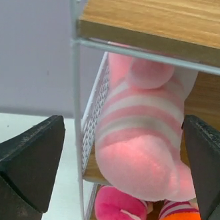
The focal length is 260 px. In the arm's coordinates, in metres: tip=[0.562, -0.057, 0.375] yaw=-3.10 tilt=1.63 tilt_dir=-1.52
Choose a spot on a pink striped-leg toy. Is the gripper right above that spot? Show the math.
Pink striped-leg toy: pixel (139, 135)
Spot straight below the gripper: (123, 119)
Offset right in the image ≈ 0.012 m
Offset up in the image ≈ 0.005 m (measured parallel to the ground, though from here the point appears below the landing spot)
Image right, in the arm's axes = (cos(yaw), sin(yaw)) = (cos(-3.10), sin(-3.10)) = (-0.999, -0.042)
Image up, in the arm's axes = (-sin(yaw), cos(yaw)) = (0.042, -0.999)
Move = offset right * image right + offset up * image up = 0.012 * (-0.999, -0.042) + 0.005 * (0.042, -0.999) = (-0.012, -0.005) m
Goal = tip + move = (0.562, -0.057) + (-0.012, -0.005) = (0.550, -0.062) m
Length of the move = sqrt((-0.012)^2 + (-0.005)^2) = 0.013 m
Lined up (within 0.02 m)? 0.013 < 0.02, so yes
